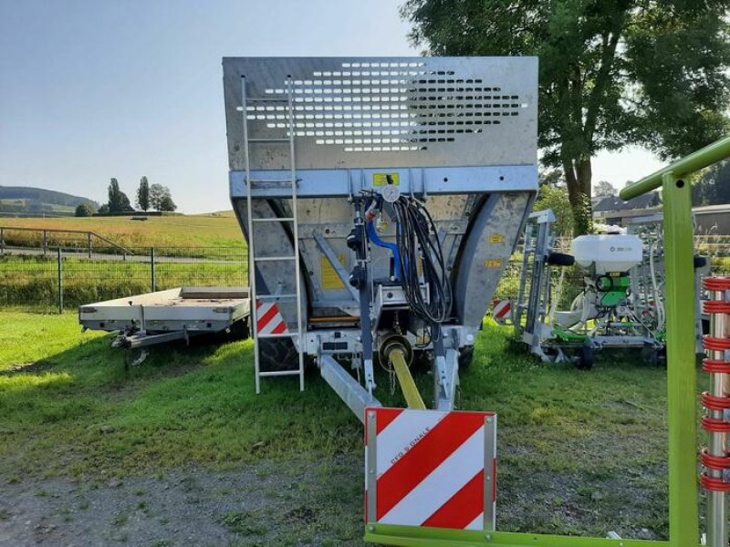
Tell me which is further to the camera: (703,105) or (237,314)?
(703,105)

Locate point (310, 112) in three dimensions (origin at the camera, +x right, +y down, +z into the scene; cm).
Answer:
(-39, -116, 400)

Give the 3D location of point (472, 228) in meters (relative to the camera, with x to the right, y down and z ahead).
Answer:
(0.88, -0.37, 4.52)

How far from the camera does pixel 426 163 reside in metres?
4.11

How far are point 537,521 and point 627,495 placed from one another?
72cm

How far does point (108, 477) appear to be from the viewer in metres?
3.71

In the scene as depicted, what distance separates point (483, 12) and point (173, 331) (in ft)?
33.6

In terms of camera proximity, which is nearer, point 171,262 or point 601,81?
point 601,81

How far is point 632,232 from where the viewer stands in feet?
24.2

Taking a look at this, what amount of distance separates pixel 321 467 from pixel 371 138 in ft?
7.75

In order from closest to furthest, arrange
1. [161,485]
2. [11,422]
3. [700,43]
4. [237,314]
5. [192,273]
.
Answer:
[161,485] → [11,422] → [237,314] → [700,43] → [192,273]

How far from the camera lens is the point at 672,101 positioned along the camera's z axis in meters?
11.5

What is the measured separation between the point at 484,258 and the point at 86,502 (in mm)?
3237

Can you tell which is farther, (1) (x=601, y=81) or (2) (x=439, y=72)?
(1) (x=601, y=81)

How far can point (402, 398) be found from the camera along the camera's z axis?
5031 mm

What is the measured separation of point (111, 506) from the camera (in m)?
3.31

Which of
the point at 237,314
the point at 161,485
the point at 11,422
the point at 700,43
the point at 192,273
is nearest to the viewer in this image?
the point at 161,485

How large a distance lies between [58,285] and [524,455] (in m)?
12.6

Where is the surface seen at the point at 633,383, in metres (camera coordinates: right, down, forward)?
(2.88, 1.18, 5.92)

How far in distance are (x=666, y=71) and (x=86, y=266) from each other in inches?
584

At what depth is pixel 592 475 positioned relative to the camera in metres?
3.66

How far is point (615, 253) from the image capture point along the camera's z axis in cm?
657

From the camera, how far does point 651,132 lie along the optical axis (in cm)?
1220
